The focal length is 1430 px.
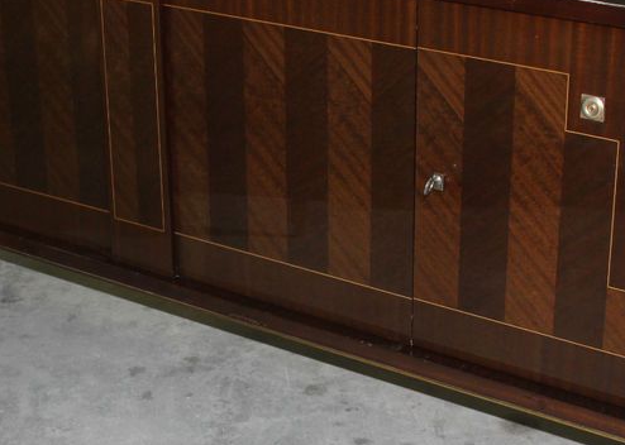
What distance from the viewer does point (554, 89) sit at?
181cm

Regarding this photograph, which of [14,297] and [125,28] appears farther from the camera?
[14,297]

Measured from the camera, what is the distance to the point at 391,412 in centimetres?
266

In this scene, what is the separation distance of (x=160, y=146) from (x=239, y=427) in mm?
621

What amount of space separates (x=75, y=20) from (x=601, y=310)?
968 mm

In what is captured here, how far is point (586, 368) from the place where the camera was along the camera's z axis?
1.91m

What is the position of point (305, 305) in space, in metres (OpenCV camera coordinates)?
(-0.01, 0.13, 2.21)

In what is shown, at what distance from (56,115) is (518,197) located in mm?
868

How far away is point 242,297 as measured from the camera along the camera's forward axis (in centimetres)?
227

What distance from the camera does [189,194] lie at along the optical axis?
2.27 m

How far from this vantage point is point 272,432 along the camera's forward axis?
2.60 meters

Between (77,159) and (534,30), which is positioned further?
(77,159)

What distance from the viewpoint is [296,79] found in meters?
2.06

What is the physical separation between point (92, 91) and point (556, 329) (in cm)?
87

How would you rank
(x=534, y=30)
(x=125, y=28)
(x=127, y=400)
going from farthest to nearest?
(x=127, y=400) → (x=125, y=28) → (x=534, y=30)

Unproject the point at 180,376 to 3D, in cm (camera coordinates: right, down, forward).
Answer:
(-26, 30, 279)

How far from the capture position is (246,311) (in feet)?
7.40

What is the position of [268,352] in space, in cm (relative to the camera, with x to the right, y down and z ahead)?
(-9, 26, 287)

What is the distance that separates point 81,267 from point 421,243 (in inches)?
27.5

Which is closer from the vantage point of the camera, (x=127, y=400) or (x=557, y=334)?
(x=557, y=334)

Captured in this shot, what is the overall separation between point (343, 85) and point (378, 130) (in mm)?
81

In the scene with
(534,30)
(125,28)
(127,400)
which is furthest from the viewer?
(127,400)

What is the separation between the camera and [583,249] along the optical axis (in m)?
1.86
